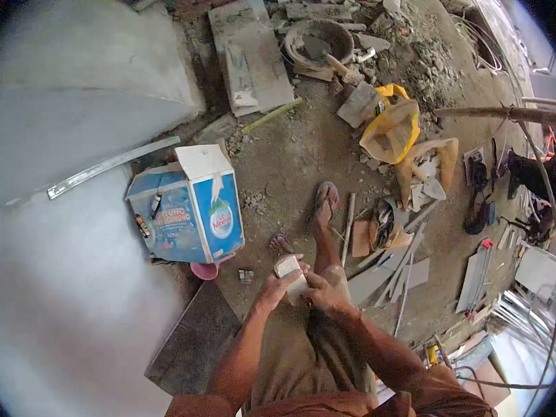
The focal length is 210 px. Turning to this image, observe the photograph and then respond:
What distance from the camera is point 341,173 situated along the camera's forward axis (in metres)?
0.91

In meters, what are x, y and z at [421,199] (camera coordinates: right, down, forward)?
(0.706, -0.051, 0.881)

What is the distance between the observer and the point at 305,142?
88.2 centimetres

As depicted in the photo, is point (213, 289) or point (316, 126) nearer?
point (316, 126)

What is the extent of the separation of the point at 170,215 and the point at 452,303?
6.316 ft

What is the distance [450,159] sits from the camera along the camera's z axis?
753 millimetres

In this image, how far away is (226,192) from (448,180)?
1090 mm

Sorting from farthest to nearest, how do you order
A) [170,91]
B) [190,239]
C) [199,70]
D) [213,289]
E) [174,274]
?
[213,289]
[174,274]
[199,70]
[190,239]
[170,91]

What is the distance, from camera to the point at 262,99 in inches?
31.09

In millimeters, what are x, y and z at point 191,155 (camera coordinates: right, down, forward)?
(-301, -190, 693)

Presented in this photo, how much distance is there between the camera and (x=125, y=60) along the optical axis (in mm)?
295

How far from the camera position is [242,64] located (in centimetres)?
71.8

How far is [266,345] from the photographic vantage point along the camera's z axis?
0.46 meters

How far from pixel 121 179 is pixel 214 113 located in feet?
1.72

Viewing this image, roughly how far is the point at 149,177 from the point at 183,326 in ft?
2.25

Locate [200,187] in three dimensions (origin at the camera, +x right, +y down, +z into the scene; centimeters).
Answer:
(-26.4, -7.1, 69.7)

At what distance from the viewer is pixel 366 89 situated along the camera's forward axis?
2.360 feet

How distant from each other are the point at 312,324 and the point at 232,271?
0.70m

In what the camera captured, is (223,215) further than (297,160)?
No

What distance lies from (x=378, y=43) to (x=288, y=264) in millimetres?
960

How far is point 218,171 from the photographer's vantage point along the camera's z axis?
77.4 centimetres

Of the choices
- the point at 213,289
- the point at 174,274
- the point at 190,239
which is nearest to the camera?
the point at 190,239

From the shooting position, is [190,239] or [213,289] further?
[213,289]
